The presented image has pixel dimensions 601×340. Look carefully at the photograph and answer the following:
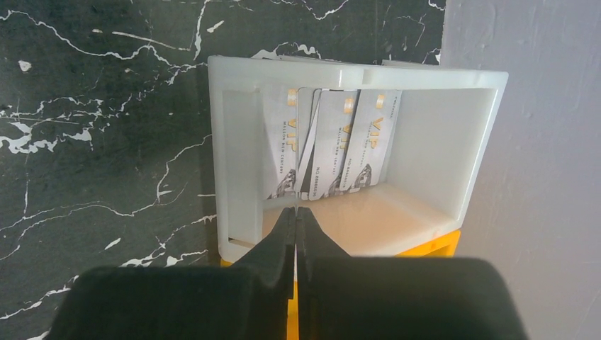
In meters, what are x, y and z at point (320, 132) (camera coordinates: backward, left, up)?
(-0.226, -0.014, 0.030)

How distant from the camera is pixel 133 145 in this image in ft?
0.556

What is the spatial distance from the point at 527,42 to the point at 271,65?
19.6cm

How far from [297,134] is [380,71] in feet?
0.286

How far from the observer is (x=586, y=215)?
22.0 cm

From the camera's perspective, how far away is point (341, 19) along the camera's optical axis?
20.8 cm

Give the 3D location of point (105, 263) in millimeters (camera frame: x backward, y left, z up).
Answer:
(-185, 119, -55)

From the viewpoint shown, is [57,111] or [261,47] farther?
[261,47]

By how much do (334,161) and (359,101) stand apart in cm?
5.0

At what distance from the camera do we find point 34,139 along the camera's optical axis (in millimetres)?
146

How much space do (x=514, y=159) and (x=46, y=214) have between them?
325mm

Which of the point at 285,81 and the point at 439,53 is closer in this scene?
the point at 285,81

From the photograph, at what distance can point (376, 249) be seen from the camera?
0.656 feet

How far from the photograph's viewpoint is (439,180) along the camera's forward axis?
0.783 feet

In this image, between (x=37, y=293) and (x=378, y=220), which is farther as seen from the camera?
(x=378, y=220)

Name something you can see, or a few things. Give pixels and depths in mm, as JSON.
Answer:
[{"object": "thin credit card", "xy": [306, 152], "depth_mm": 226}, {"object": "white tray", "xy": [354, 74], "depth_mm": 135}]

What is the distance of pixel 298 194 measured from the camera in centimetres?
23.6

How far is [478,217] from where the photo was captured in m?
0.300
